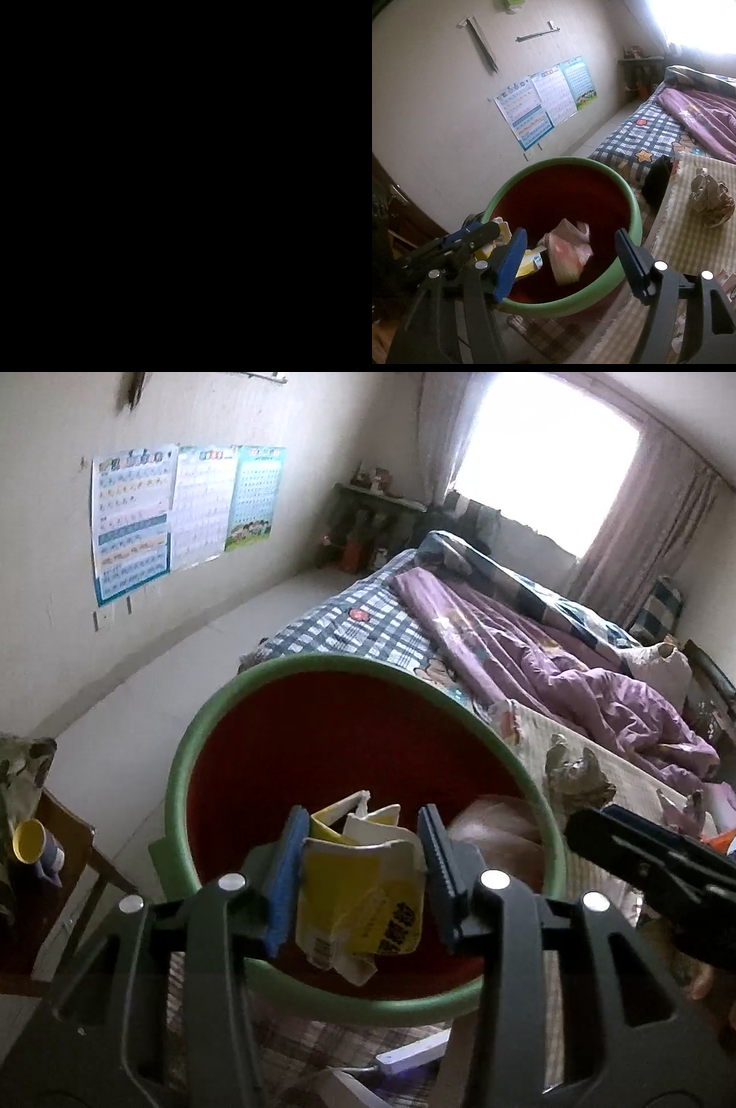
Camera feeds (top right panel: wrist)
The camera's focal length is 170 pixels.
**Find the distance between the pink carton at (569, 252) and the camera. I need it in m.**
0.21

**Now find how far the point at (501, 199) is from the pink carton at (569, 252). I need it in m.**
0.15

**Tell me how much more distant the point at (625, 94) is than the point at (591, 81). I need it in m.**
0.49

**Give the depth of the point at (620, 76) relative to the camera. I need it in m.**
2.07

**Estimate the extra distance from the camera to the point at (564, 111) compared with the point at (662, 205). I need it in m.**
1.45

**Which is nearer to us in this shot, the point at (624, 137) or the point at (501, 199)?**
point at (501, 199)

**Please give distance of the point at (662, 205) from the point at (564, 111). I need it in m.**
1.63

